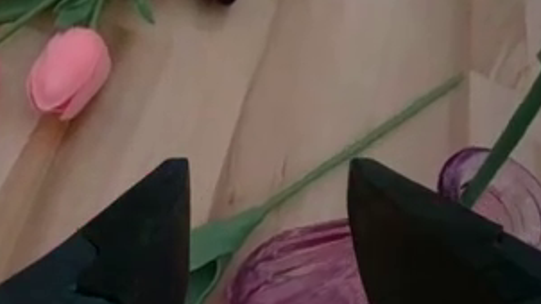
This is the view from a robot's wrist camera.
**Hit the pink flower located at [70, 65] sideways toward the nearest side edge of the frame. Which way is that, left or right?
A. left
B. right**
A

**If this photo were rotated 90 degrees clockwise, would the pink flower located at [70, 65] end up nearer the top or bottom?
A. bottom
B. top**
B

